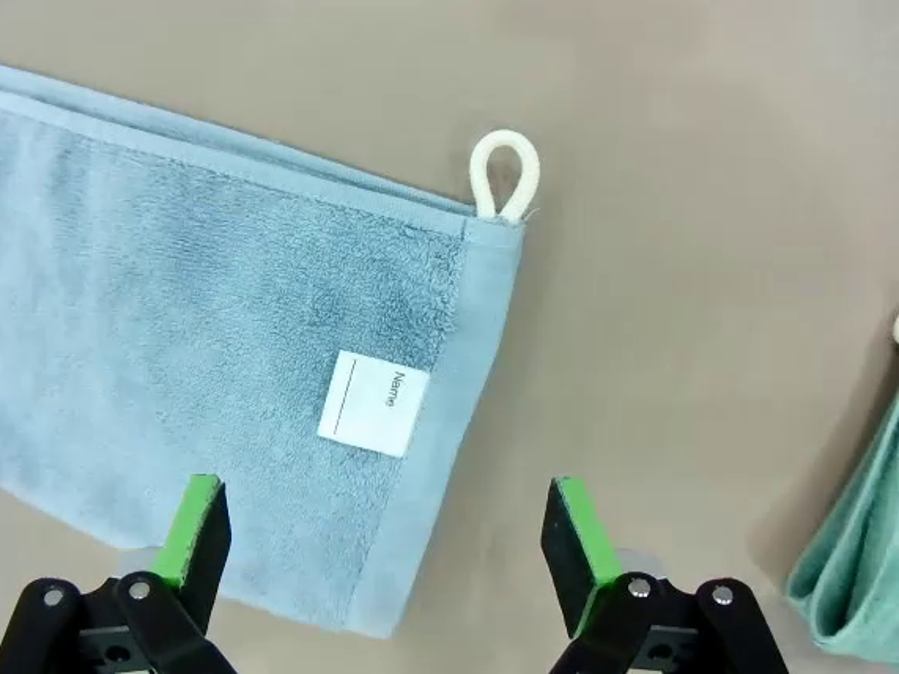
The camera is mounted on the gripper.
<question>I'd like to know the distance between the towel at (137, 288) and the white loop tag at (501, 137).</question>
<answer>14 centimeters</answer>
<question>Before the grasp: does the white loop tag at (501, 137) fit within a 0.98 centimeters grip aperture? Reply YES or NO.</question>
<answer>NO</answer>
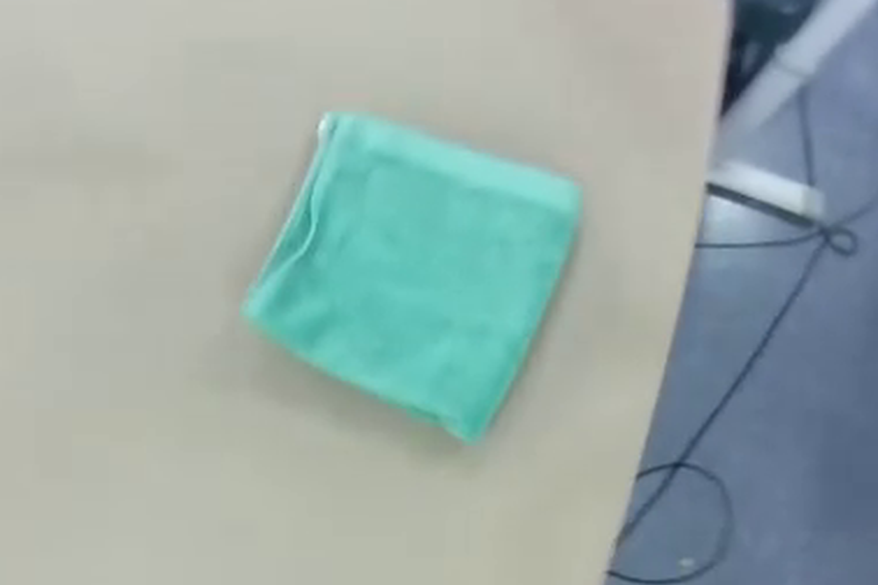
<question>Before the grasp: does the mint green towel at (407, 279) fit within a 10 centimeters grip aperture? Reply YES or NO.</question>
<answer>NO</answer>
